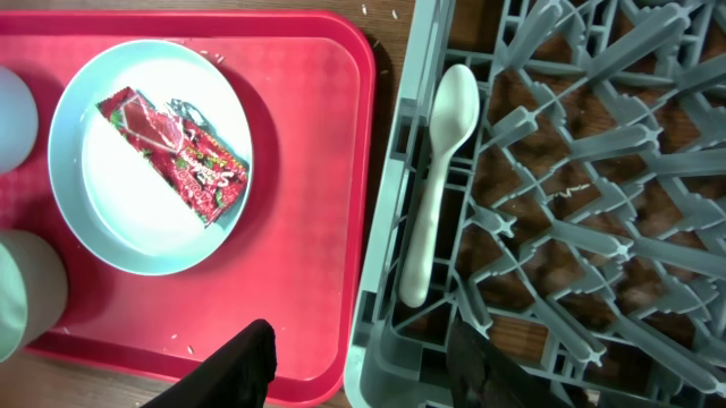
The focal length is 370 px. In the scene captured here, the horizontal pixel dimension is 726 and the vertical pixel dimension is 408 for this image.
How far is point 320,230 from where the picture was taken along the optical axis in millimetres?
286

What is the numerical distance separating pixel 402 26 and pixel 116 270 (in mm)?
315

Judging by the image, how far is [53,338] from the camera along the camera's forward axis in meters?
0.335

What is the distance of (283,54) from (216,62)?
57 mm

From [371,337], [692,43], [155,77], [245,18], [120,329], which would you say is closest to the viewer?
[371,337]

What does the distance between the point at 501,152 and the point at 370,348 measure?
0.523 feet

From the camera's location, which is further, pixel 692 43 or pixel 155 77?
pixel 155 77

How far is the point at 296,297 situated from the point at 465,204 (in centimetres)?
14.9

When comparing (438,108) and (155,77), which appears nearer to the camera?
(438,108)

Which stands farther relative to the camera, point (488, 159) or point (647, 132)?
point (488, 159)

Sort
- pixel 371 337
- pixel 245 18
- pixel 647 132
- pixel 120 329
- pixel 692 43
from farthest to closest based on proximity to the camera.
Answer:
pixel 120 329 → pixel 245 18 → pixel 692 43 → pixel 371 337 → pixel 647 132

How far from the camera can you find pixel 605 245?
17.3 centimetres

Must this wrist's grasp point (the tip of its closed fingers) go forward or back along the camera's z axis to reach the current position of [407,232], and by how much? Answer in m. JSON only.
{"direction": "forward", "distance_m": 0.157}

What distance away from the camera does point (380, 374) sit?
0.211 m

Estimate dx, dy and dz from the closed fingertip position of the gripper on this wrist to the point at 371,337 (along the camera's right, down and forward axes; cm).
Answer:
(0.7, 3.7, 10.2)

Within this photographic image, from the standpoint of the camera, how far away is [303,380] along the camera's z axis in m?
0.294

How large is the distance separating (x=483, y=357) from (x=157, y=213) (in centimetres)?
30.7

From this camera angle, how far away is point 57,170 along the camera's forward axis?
0.991ft

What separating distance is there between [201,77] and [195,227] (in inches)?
4.74

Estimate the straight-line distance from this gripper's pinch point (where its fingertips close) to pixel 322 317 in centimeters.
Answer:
20.4

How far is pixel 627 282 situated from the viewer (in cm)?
25.2

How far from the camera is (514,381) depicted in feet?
0.205

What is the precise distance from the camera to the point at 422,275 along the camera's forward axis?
0.244 metres

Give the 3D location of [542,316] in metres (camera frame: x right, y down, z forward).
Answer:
(0.117, 0.073, 0.233)

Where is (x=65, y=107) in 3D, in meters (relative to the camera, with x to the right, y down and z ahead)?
(-0.241, -0.079, 0.298)

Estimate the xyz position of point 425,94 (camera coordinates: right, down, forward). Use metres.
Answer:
(0.038, -0.061, 0.208)

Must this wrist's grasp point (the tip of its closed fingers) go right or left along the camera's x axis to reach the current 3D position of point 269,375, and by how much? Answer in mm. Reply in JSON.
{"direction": "left", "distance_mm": 23}
